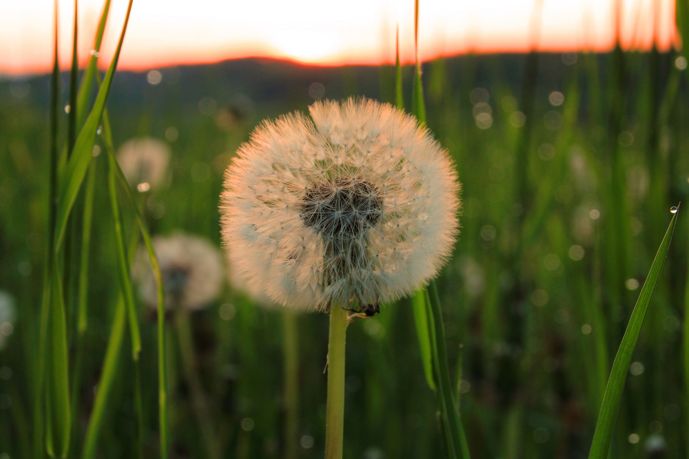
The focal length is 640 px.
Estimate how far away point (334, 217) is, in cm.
12.8
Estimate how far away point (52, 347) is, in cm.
11.8
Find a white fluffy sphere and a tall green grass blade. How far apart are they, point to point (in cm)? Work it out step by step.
White fluffy sphere: pixel (340, 206), depth ≈ 12.8 cm
Tall green grass blade: pixel (124, 263), depth ≈ 12.6 cm
Offset in the image plane ≈ 4.4 cm
Depth offset = 12.8 - 12.6 = 0.2 cm
Distance = √(offset in the image plane² + depth offset²) = √(4.4² + 0.2²) = 4.4 cm
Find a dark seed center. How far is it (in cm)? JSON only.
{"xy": [342, 207], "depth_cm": 12.8}
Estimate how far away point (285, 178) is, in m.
0.129
